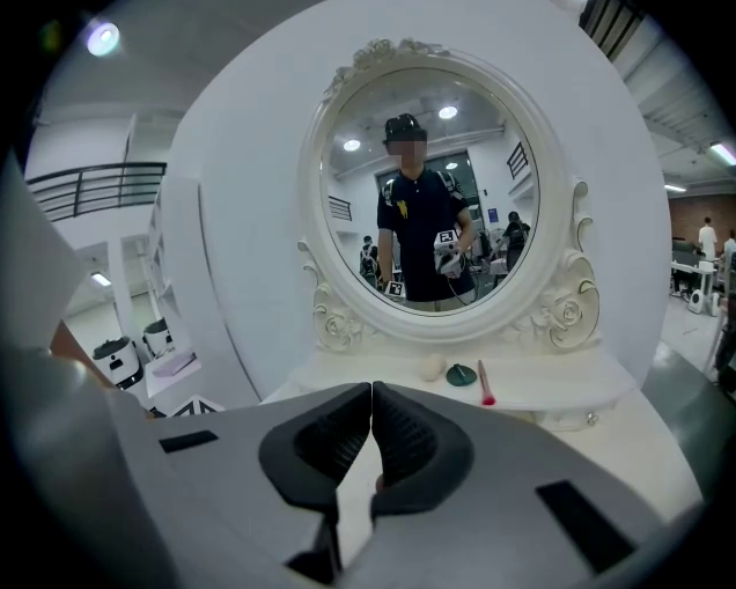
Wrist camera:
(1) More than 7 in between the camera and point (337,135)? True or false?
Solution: true
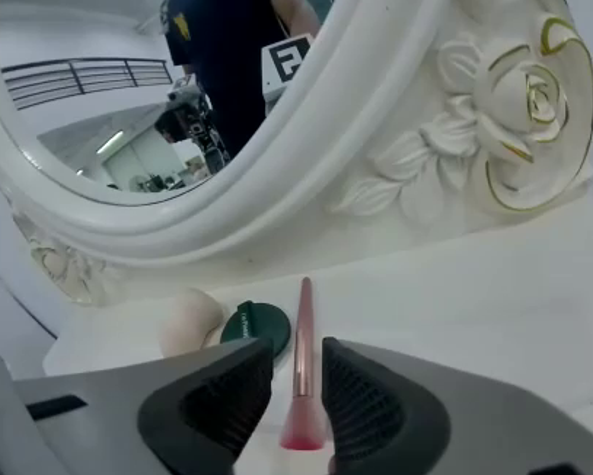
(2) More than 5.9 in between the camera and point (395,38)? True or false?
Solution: false
